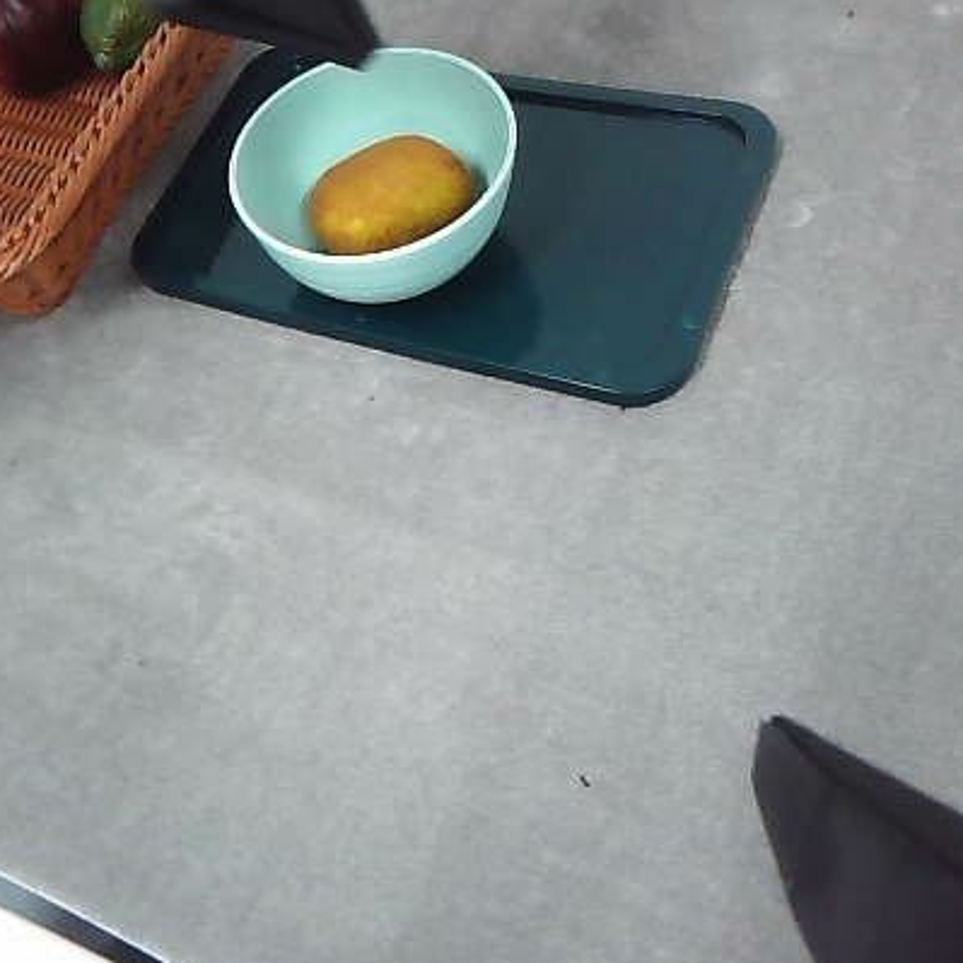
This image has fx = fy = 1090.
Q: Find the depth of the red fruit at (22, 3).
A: The red fruit at (22, 3) sits about 536 millimeters away.
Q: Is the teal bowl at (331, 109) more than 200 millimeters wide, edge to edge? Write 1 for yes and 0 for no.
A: 0
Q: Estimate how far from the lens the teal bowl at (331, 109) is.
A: 482 millimeters or so.
